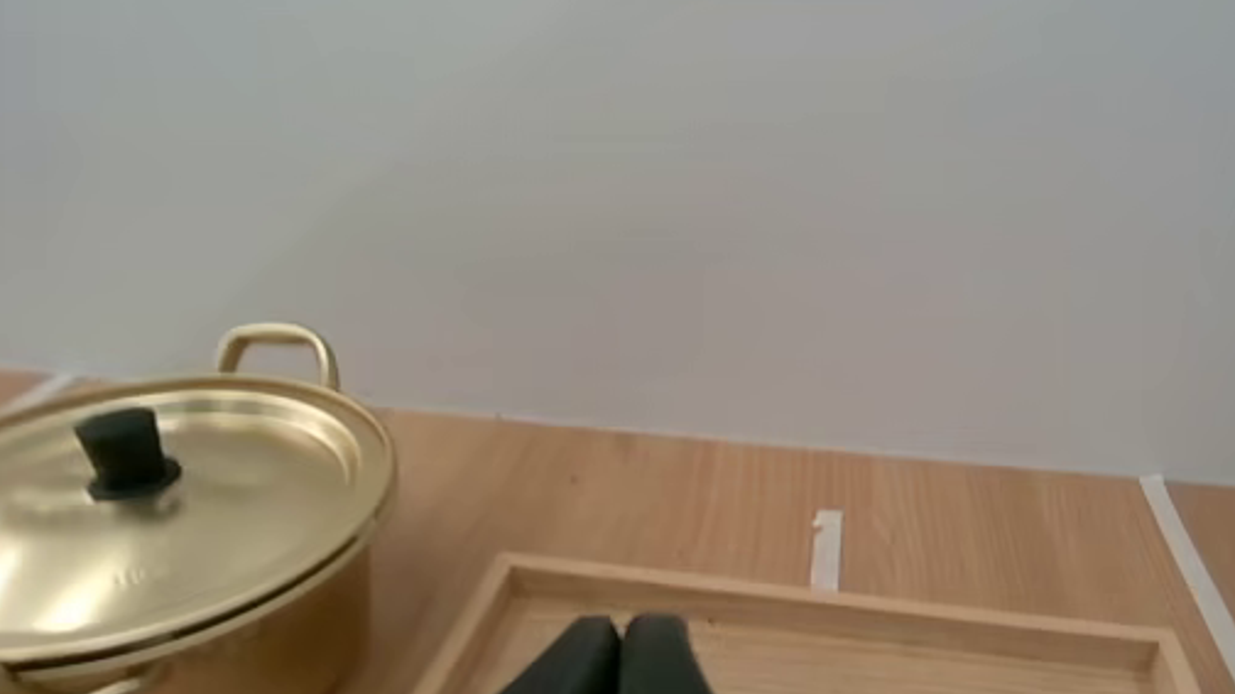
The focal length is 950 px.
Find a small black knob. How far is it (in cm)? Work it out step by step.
Pixel: (121, 437)
Edges: (120, 411), (138, 495)
Size in the image = √((138 − 120)² + (495 − 411)²) = 86 px
Actual size ≈ 2.9 cm
Depth = focal length × actual size / size in the image = 950 × 2.9 / 86 = 32.0 cm
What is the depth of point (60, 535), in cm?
29.7
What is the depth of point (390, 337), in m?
0.518
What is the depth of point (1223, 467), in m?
0.489
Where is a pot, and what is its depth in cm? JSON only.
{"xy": [158, 540], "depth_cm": 30.0}
